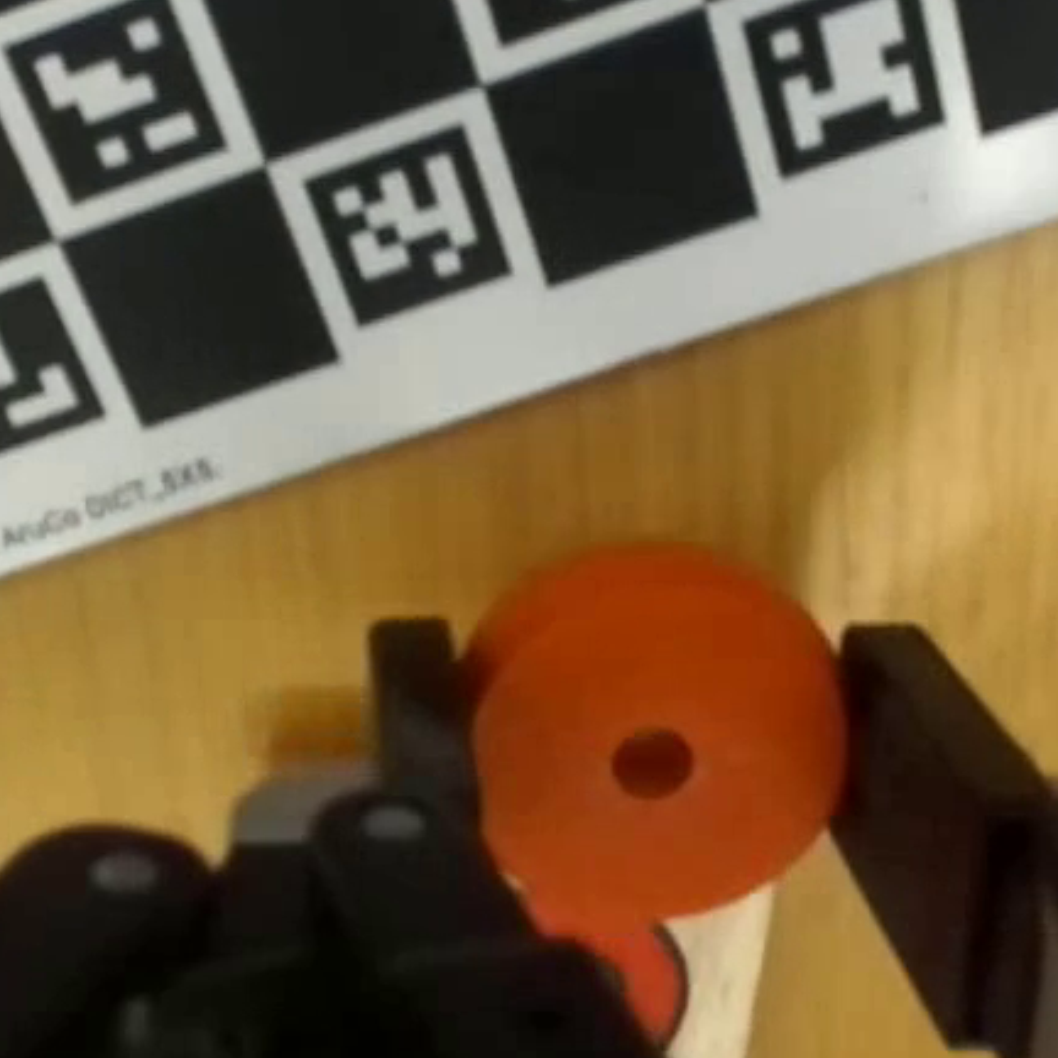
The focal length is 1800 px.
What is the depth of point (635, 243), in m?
0.162
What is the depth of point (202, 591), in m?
0.184
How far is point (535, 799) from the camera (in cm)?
16.2
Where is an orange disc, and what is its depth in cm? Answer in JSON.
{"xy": [655, 677], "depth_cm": 15.7}
